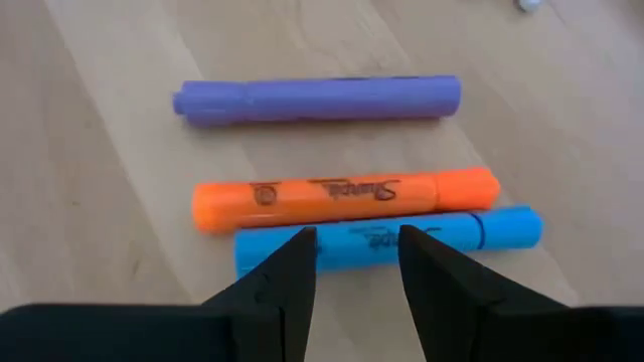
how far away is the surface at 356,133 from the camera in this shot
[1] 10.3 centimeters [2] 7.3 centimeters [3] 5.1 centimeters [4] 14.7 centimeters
4
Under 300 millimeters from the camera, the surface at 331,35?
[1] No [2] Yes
2
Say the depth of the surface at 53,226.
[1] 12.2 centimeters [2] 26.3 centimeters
1
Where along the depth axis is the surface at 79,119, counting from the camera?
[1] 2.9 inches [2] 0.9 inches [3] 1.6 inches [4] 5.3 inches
4
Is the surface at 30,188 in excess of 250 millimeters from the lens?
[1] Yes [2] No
2
